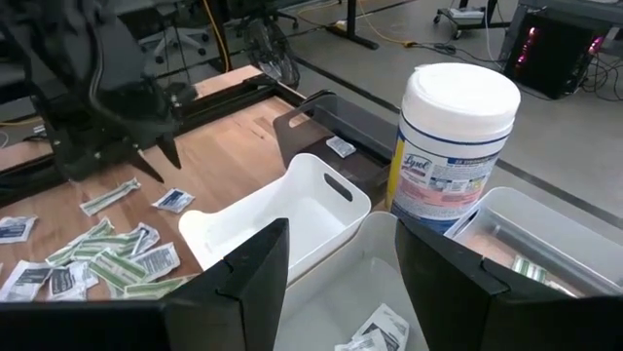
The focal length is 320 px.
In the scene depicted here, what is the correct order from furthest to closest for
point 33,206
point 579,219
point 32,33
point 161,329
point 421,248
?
point 579,219 > point 33,206 > point 32,33 > point 421,248 > point 161,329

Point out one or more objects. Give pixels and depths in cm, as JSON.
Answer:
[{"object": "grey tray", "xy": [370, 263], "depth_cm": 39.7}]

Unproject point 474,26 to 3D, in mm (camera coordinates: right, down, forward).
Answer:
(1583, -1508, 3173)

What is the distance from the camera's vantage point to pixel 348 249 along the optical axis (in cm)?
36.6

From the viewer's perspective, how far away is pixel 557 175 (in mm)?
1751

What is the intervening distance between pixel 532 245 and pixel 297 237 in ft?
0.987

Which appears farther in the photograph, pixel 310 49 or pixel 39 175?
pixel 310 49

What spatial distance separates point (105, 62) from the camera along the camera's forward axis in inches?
11.22

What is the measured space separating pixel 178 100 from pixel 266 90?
0.336 metres

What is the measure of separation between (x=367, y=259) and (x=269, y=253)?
34.0 centimetres

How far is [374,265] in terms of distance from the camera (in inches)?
15.54

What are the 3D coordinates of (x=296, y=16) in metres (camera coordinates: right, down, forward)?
(-0.280, -2.006, 3.954)

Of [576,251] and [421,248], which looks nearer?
[421,248]

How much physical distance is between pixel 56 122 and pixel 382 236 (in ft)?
1.651

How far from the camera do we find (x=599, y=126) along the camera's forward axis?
6.883ft

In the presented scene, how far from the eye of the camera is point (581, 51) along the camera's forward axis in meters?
2.130

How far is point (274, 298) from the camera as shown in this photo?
0.276ft

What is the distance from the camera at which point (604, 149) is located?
1913 millimetres
